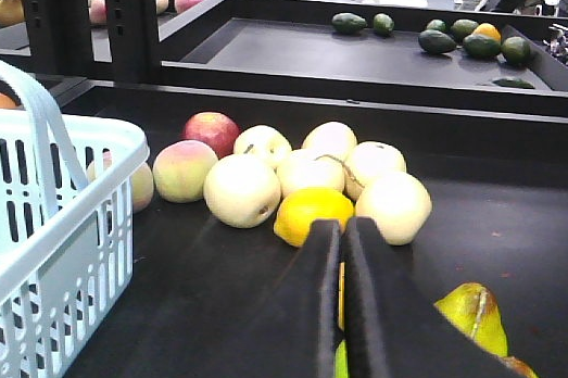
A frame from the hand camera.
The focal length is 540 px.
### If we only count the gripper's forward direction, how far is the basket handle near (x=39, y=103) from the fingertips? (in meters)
approx. 0.218 meters

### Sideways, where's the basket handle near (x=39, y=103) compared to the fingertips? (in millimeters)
left 183 millimeters

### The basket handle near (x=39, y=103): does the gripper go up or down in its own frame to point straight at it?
down

